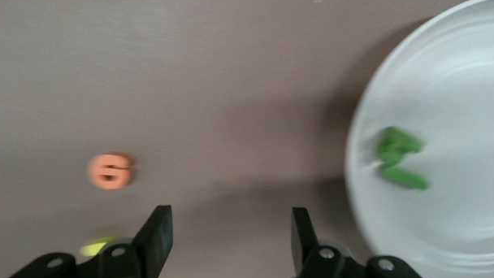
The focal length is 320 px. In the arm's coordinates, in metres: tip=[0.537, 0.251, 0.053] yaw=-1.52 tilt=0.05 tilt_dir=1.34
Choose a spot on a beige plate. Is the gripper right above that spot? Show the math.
Beige plate: at (463, 98)
Where the gripper would land: (241, 182)
Error right in the picture ~ 0.150 m
Error up in the picture ~ 0.058 m
Picture right, in the arm's axes = (cos(yaw), sin(yaw)) = (cos(-1.52), sin(-1.52)) = (0.051, -0.999)
Picture up, in the arm's axes = (-sin(yaw), cos(yaw)) = (0.999, 0.051)
Move = error right * picture right + error up * picture up = 0.150 * (0.051, -0.999) + 0.058 * (0.999, 0.051) = (0.066, -0.147) m
Target = tip + move = (0.537, 0.251) + (0.066, -0.147) = (0.603, 0.104) m
Distance to move = sqrt(0.066**2 + (-0.147)**2) = 0.161 m
Lined up (within 0.02 m)? 0.161 >= 0.02, so no
